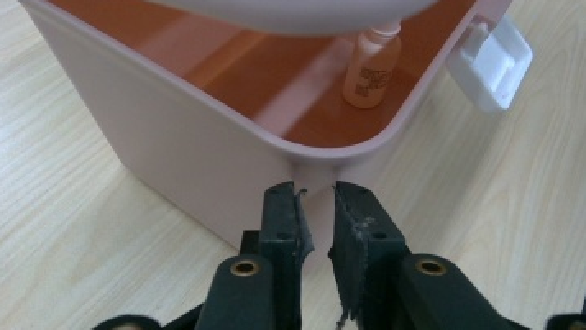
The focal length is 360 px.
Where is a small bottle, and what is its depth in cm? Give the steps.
Pixel: (368, 64)
Opposite edges: (359, 108), (384, 24)
Size in pixels = √((384 - 359)² + (108 - 24)²) = 88 px
Physical size ≈ 6.1 cm
Depth = focal length · physical size / size in pixels = 360 · 6.1 / 88 = 25.0 cm
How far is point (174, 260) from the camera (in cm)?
19.8
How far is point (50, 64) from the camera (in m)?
0.274
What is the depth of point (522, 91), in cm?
29.3
